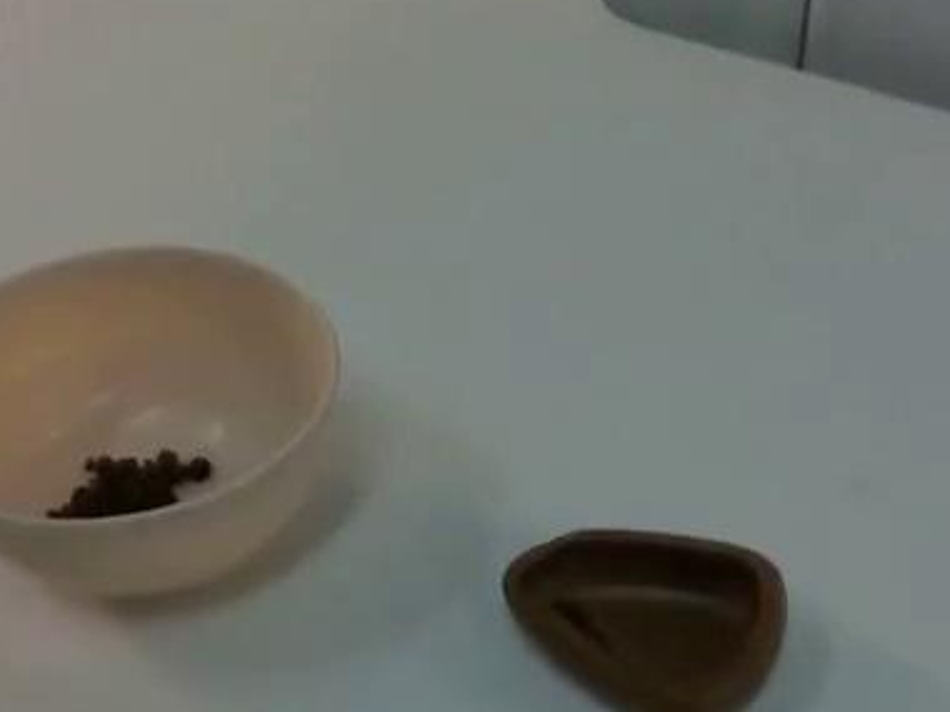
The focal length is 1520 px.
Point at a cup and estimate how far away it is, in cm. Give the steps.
Pixel: (648, 623)
Edges: (508, 606), (779, 652)
Apparent size = √((779 - 508)² + (652 - 606)²) = 275 px
True size ≈ 9.1 cm
Depth = focal length × true size / apparent size = 1520 × 9.1 / 275 = 50.3 cm
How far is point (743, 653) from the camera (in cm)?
47.9
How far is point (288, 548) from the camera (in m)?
0.550
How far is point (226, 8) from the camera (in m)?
0.836
